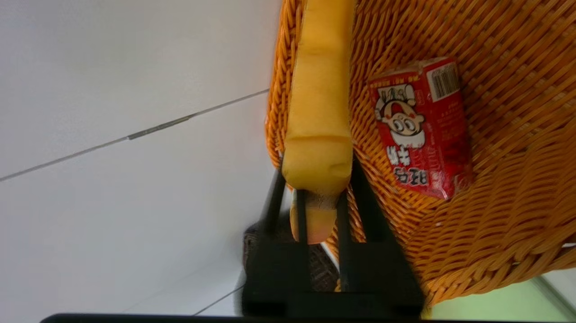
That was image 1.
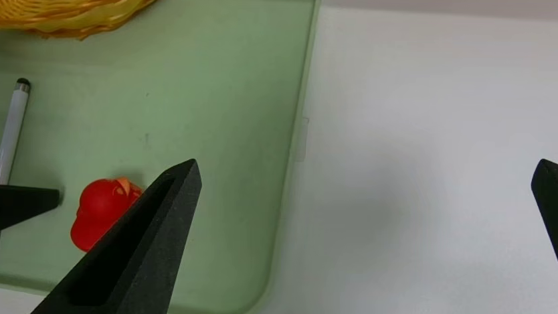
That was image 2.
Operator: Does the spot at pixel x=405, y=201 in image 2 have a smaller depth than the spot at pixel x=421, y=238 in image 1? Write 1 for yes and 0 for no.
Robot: 0
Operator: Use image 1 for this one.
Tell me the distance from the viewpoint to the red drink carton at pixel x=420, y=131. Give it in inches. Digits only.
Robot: 7.2
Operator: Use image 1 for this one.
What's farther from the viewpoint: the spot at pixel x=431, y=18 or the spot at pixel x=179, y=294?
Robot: spot at pixel x=179, y=294
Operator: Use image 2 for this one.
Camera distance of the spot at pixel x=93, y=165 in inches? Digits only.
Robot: 12.5
